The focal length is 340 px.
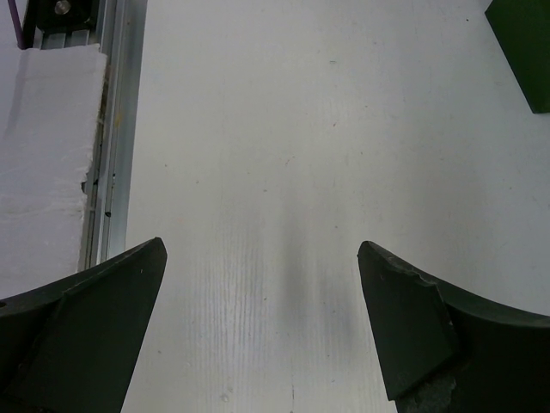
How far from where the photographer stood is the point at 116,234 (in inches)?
12.77

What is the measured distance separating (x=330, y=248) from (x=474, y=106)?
0.182 meters

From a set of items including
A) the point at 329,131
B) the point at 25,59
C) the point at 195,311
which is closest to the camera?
the point at 195,311

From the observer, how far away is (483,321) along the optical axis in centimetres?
6.5

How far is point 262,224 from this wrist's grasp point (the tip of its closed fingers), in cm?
15.1

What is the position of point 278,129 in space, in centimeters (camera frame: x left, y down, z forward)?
(-0.2, -7.8, 31.9)

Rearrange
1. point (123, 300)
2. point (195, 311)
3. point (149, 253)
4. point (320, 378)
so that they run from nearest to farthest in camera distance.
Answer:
point (123, 300) → point (149, 253) → point (320, 378) → point (195, 311)

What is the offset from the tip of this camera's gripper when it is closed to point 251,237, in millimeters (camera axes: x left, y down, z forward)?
(15, 6, 150)

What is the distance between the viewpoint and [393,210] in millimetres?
288

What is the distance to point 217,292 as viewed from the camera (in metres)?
0.292

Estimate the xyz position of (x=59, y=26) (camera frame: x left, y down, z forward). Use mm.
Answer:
(247, -212, 382)

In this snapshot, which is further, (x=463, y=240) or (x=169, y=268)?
(x=169, y=268)

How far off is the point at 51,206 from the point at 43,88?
0.142 meters

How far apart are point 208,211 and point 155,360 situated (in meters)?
0.136

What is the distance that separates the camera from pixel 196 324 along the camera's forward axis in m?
0.288

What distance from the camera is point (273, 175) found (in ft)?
1.013

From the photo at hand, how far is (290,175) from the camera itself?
0.307 meters

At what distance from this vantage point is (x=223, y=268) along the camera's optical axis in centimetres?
29.6

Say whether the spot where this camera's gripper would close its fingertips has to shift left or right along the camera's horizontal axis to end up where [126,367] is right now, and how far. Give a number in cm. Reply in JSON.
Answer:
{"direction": "left", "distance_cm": 4.4}

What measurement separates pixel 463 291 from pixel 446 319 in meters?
0.018

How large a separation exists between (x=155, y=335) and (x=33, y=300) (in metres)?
0.232

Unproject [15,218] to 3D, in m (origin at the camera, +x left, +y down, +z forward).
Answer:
(0.261, 0.007, 0.334)

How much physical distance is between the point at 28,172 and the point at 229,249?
0.760ft

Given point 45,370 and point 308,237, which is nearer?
point 45,370

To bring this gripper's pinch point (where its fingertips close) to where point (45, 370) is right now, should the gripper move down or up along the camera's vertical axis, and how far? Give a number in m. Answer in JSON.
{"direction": "down", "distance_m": 0.018}

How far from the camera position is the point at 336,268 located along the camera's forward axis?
283 mm

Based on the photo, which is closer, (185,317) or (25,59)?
(185,317)
